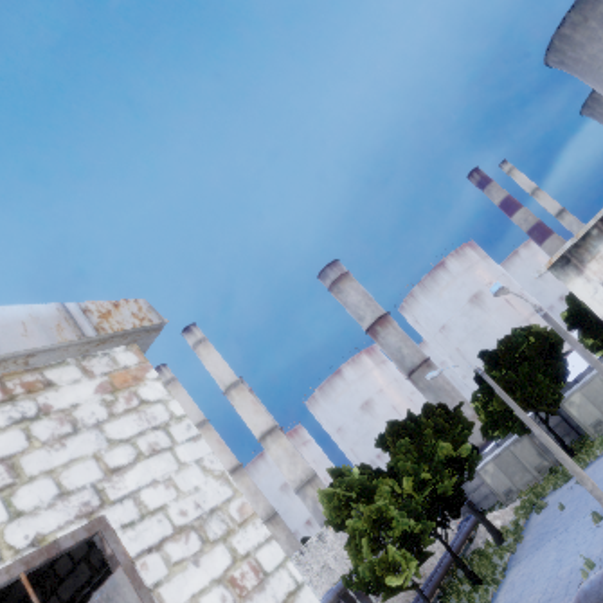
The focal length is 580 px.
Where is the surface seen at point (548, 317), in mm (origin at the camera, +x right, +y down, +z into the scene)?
(8988, 547, 20974)

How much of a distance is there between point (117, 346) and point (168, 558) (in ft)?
7.54

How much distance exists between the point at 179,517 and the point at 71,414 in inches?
53.0

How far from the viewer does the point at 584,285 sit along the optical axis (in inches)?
954

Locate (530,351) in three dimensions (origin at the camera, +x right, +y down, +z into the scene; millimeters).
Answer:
(18813, 4041, 47562)

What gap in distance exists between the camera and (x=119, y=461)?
532cm

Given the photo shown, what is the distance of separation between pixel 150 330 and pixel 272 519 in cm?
5903

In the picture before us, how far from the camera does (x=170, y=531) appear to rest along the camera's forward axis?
5138 mm

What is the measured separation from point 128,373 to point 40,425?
1.18m

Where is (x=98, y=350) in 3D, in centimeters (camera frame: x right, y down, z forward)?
(-211, 49, 606)

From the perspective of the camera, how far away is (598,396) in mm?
42117

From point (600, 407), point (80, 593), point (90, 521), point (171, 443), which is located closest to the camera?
point (90, 521)

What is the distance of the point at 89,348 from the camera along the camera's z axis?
5902 mm

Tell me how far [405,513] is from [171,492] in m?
29.4

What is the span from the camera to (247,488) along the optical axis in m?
62.4

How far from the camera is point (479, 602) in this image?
32.1 m

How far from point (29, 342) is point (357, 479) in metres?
29.5

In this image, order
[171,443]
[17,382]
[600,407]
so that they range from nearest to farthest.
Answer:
1. [17,382]
2. [171,443]
3. [600,407]

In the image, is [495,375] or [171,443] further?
[495,375]

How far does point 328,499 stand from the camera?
33.4m

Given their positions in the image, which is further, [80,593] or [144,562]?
[80,593]

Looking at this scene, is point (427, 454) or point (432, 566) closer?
point (427, 454)

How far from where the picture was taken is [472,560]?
40.1 metres
